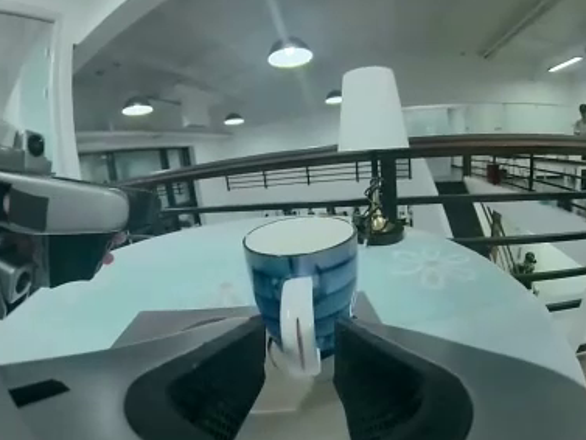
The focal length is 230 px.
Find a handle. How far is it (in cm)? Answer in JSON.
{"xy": [299, 345], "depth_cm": 10.0}
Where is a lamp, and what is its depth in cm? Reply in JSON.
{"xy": [289, 52], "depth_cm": 223.0}
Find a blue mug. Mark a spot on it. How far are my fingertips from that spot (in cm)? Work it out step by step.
Where the fingertips would meet: pixel (287, 317), depth ≈ 10.7 cm
Blue mug: pixel (299, 260), depth ≈ 12.1 cm
Ahead = object depth - fingertip depth = 12.1 - 10.7 = 1.4 cm
Right of the fingertips ≈ 0.6 cm
Down from the fingertips ≈ -2.5 cm
Distance = √(ahead² + right² + down²) = √(1.4² + 0.6² + (-2.5)²) = 2.9 cm
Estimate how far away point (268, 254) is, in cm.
12.7
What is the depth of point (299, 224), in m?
0.175
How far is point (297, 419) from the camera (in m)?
0.114
